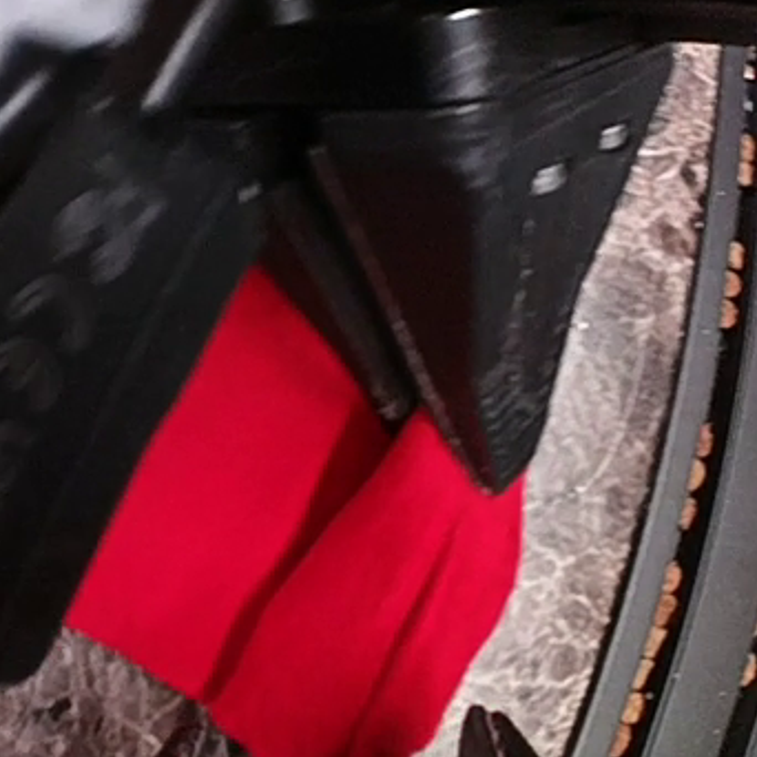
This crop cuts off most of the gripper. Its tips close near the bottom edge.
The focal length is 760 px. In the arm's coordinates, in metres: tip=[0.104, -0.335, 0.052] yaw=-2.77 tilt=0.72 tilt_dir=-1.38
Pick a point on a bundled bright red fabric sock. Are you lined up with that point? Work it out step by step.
Bundled bright red fabric sock: at (304, 567)
Where the gripper would land if lowered straight down: (322, 718)
Offset right in the image ≈ -0.001 m
Offset up in the image ≈ 0.025 m
Image right, in the arm's axes = (cos(yaw), sin(yaw)) = (cos(-2.77), sin(-2.77)) = (-0.932, -0.363)
Image up, in the arm's axes = (-sin(yaw), cos(yaw)) = (0.363, -0.932)
Move = offset right × image right + offset up × image up = -0.001 × (-0.932, -0.363) + 0.025 × (0.363, -0.932) = (0.010, -0.023) m
Target = tip + move = (0.104, -0.335) + (0.010, -0.023) = (0.114, -0.358) m
Length of the move = √(0.010² + (-0.023)²) = 0.025 m
Lined up (within 0.02 m)? 0.025 ≥ 0.02, so no
